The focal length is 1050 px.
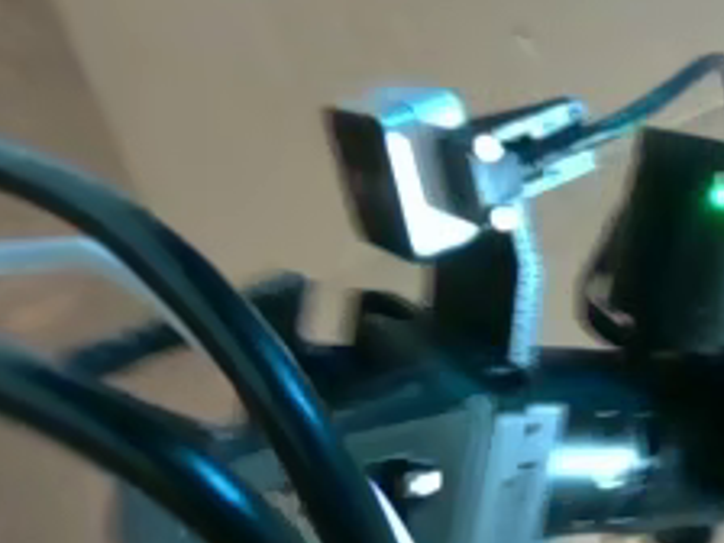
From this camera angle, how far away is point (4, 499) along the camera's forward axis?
2.071 ft

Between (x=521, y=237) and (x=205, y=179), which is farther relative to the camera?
(x=205, y=179)

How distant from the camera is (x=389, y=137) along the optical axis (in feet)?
0.88

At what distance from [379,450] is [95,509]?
1.707 feet

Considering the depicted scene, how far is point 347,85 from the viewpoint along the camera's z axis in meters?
0.90

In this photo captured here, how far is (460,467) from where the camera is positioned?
238mm

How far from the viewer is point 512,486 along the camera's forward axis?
254 millimetres

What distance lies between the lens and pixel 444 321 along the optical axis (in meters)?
0.30

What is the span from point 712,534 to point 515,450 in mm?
127

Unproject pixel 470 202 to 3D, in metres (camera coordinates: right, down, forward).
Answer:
(0.029, -0.018, 0.276)

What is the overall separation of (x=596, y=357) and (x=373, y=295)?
0.07 metres

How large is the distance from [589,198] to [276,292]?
57.6cm

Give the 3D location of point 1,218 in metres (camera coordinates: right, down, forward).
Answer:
(-0.246, -0.037, 0.744)

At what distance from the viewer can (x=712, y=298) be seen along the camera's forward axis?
30.3 centimetres

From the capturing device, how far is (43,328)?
0.74 metres

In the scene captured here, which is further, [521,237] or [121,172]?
[121,172]
